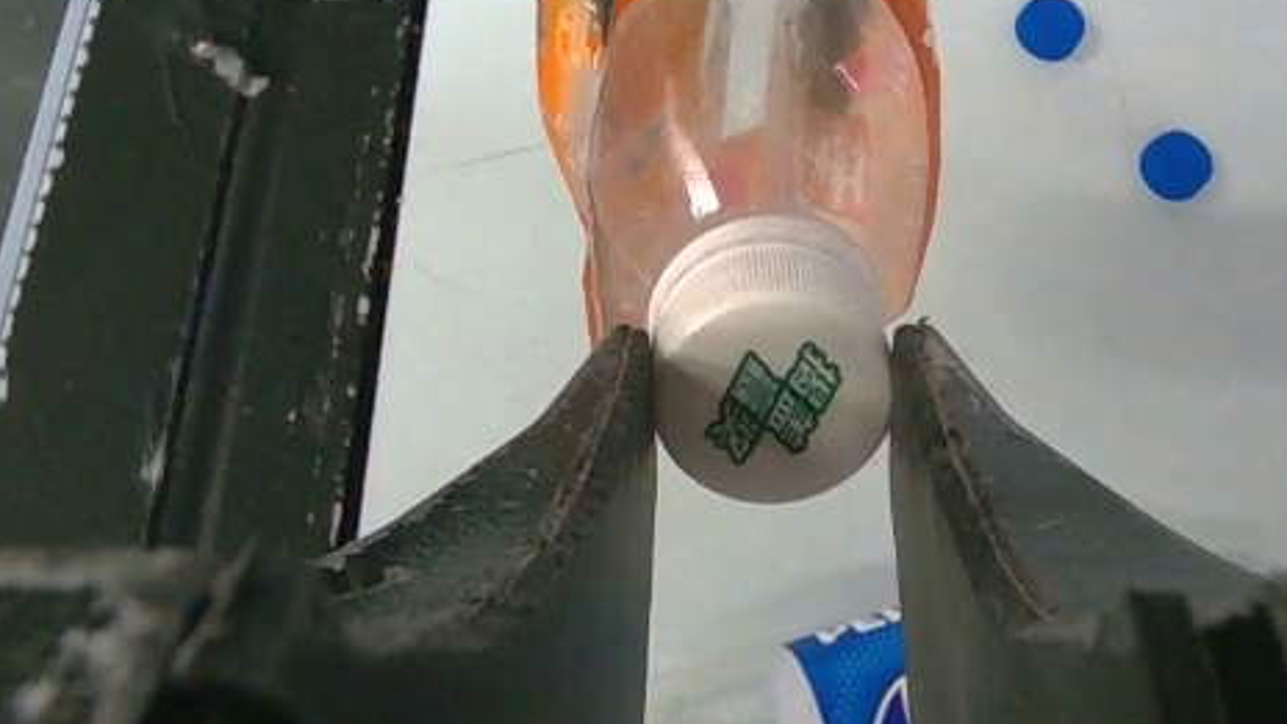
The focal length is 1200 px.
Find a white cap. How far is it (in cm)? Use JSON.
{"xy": [766, 325], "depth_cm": 13.6}
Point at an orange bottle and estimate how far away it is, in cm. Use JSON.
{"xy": [741, 120], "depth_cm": 16.1}
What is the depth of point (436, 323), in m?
0.447
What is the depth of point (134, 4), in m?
0.471
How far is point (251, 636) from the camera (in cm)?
3.4
